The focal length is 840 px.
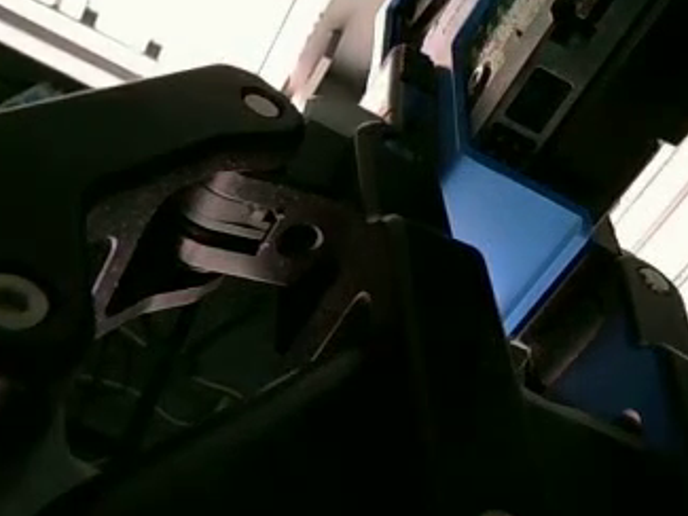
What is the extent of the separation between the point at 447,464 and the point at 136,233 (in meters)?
0.047

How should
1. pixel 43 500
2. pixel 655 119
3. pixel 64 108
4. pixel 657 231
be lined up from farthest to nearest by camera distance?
1. pixel 657 231
2. pixel 655 119
3. pixel 64 108
4. pixel 43 500

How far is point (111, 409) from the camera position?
1.770 metres

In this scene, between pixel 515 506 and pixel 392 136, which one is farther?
pixel 392 136

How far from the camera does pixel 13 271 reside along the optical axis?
0.246ft

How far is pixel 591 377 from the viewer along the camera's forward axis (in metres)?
0.116

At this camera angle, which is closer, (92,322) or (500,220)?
(92,322)

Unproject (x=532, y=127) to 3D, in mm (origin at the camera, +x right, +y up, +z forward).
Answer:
(29, 20, 125)

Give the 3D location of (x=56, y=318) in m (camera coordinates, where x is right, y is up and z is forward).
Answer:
(-0.024, -0.005, 0.072)

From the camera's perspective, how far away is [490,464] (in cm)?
7.4

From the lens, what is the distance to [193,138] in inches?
3.88

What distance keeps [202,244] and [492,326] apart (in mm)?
41

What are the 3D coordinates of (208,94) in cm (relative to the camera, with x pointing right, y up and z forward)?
(-1.7, 2.1, 10.7)

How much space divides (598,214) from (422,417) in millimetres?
67

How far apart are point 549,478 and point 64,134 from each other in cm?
6.0

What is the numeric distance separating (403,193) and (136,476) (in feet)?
0.178

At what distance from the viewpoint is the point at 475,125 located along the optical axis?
0.428 ft

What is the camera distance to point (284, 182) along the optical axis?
0.110 meters

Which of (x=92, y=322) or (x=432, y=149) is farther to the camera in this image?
(x=432, y=149)

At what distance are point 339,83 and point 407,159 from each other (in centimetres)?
36.9

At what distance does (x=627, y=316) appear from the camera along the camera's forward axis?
115mm

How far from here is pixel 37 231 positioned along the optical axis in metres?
0.079

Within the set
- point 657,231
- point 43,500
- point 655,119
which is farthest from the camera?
point 657,231
